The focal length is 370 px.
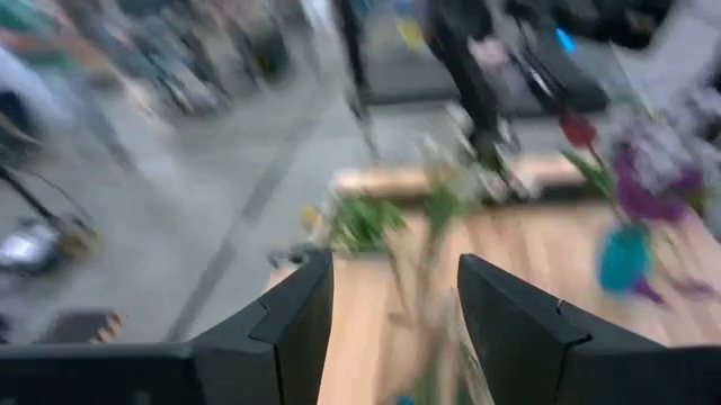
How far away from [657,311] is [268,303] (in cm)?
75.6

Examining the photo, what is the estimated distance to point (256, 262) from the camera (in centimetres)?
212.2

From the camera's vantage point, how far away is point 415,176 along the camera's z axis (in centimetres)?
100.7

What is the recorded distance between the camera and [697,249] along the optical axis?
0.68 metres

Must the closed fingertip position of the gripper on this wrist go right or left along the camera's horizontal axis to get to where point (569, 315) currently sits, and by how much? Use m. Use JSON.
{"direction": "right", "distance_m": 0.028}

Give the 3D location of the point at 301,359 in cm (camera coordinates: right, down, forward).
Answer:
(-1.2, 3.0, 7.2)

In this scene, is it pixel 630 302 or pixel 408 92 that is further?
pixel 408 92

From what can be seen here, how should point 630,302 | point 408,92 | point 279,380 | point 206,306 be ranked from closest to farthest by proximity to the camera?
point 279,380
point 630,302
point 408,92
point 206,306

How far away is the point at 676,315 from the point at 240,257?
6.659 feet

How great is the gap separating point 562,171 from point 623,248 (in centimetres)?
37.3

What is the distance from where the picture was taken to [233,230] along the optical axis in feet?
7.90

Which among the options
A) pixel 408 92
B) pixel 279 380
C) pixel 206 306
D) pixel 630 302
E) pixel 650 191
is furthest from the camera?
pixel 206 306

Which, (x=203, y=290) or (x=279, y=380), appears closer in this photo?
(x=279, y=380)

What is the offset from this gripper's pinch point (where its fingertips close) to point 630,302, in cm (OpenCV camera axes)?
(44.5, 14.6, 50.7)

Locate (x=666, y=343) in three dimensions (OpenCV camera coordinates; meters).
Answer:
(0.469, 0.214, 0.560)

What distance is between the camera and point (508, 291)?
7.8 cm

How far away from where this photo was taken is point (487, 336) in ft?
0.28

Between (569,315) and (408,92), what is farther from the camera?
(408,92)

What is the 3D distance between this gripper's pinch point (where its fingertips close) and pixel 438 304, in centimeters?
62.1

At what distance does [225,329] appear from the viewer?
0.06 m

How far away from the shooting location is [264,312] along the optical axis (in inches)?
2.74

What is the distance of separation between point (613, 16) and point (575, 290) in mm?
451

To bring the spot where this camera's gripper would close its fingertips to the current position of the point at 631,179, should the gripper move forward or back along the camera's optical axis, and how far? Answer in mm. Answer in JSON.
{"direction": "forward", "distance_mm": 337}

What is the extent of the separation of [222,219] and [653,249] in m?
2.39

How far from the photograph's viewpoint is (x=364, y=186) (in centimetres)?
101.5

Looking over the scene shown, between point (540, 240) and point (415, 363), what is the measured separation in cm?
37.6

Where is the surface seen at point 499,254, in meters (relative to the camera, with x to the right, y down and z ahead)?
(0.282, 0.102, 0.757)
